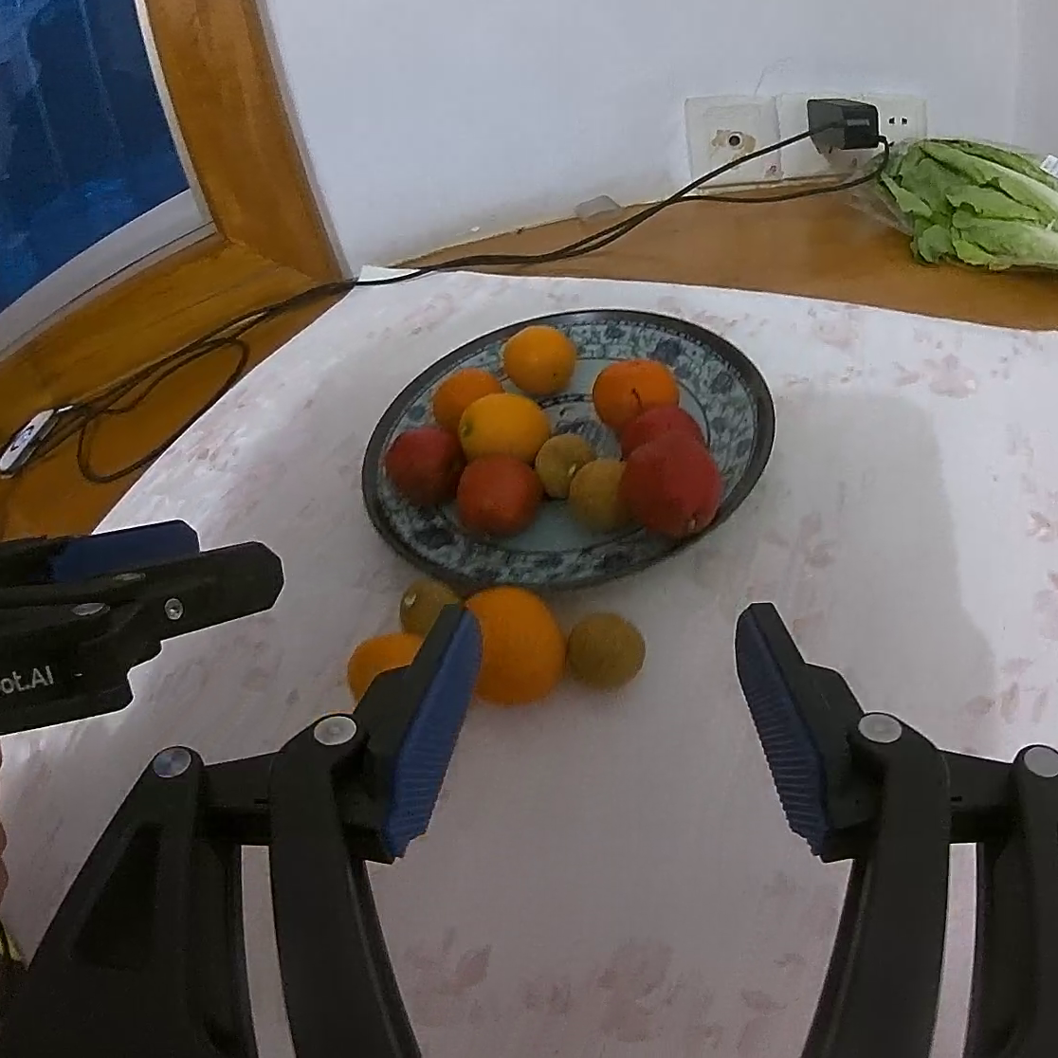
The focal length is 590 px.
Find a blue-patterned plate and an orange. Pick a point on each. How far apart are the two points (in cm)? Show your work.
Blue-patterned plate: at (723, 392), depth ≈ 25.5 cm
Orange: at (523, 640), depth ≈ 15.9 cm
Gap across the image ≈ 11.1 cm
Depth gap = 25.5 - 15.9 = 9.6 cm
Total distance = sqrt(gap across the image^2 + depth gap^2) = sqrt(11.1^2 + 9.6^2) = 14.7 cm
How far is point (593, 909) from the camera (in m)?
0.124
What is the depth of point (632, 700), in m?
0.169
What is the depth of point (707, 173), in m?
0.479
